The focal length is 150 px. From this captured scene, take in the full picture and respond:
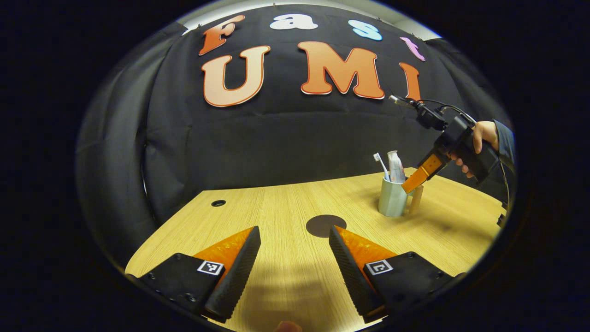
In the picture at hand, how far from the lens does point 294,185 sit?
2.118ft

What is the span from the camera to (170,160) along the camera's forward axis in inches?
18.90

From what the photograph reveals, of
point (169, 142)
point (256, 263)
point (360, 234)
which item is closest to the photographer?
point (256, 263)

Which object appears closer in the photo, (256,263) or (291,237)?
(256,263)

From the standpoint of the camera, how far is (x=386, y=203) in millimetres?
342

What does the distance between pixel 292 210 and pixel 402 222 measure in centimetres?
33.4

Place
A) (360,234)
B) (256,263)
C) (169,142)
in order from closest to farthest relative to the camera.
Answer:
(256,263) < (360,234) < (169,142)

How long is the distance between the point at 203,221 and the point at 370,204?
1.763ft

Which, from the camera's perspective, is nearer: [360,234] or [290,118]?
[360,234]

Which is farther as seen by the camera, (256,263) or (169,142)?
(169,142)

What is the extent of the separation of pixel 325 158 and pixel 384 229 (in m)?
0.412

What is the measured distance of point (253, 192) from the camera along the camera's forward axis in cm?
60.4

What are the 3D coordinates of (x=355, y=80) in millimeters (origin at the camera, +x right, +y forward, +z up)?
(265, 498, 444)

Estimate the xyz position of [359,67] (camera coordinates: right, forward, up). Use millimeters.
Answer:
(292, 463, 521)

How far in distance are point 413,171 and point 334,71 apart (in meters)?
0.712

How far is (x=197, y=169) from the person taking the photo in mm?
581

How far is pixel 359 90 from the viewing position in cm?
51.7

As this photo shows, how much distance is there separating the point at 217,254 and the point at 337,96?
2.167 feet

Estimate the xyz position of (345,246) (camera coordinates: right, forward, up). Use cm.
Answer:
(4.1, 10.1, -7.2)

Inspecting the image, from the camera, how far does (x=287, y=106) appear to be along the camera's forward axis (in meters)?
0.537

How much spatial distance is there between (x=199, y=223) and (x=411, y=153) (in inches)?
41.64

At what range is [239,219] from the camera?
396 millimetres

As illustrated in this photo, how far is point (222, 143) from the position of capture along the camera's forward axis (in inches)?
22.18
